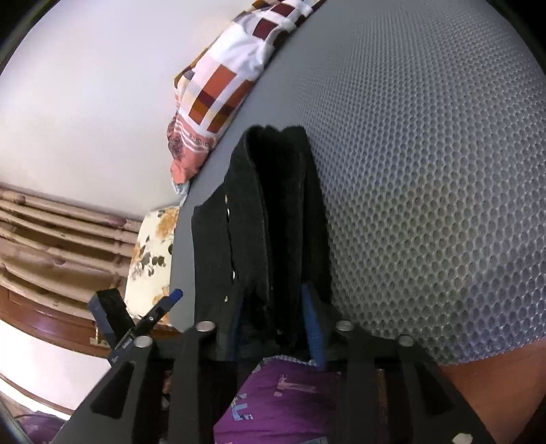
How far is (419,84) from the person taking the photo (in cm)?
9.3

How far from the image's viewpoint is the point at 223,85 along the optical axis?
0.39 meters

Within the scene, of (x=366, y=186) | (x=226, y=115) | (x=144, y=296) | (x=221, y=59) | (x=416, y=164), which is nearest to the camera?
(x=416, y=164)

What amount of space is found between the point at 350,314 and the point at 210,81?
0.52 m

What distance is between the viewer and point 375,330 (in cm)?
10.2

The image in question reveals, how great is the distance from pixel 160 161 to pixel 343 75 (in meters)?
0.90

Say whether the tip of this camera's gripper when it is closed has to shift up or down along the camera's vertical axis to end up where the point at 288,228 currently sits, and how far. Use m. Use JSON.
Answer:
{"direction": "up", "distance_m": 0.038}

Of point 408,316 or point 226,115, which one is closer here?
point 408,316

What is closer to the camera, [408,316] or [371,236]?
[408,316]

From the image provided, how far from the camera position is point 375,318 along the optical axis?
0.10m

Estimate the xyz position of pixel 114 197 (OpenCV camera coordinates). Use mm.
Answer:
(-970, -206, 1017)

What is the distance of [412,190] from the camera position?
0.329 feet

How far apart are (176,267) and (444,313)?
0.80m

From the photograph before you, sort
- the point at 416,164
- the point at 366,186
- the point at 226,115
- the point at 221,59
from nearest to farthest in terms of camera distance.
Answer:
1. the point at 416,164
2. the point at 366,186
3. the point at 221,59
4. the point at 226,115

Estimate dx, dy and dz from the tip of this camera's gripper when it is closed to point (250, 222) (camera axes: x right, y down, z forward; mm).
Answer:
(-15, -42, 9)

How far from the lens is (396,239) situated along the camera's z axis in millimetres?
106

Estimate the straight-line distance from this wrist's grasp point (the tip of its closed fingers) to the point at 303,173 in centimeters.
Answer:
8.7

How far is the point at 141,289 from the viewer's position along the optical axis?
2.838ft

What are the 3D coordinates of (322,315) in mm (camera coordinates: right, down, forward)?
(22, 37, 85)

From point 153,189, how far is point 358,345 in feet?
3.90

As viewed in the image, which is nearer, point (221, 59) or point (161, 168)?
point (221, 59)

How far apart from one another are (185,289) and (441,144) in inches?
24.31

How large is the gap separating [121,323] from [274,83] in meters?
0.49

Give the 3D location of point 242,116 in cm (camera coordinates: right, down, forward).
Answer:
(-6.7, -25.8, 41.8)

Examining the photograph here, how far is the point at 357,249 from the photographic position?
0.13 meters

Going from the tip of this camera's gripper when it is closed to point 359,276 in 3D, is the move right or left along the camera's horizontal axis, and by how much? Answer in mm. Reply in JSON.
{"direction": "right", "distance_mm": 54}

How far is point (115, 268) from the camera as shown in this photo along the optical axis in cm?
103.5
